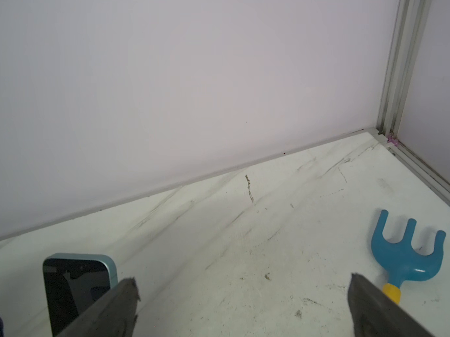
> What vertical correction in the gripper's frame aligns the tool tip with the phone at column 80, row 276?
7.3 centimeters down
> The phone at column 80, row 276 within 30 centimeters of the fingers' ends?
yes
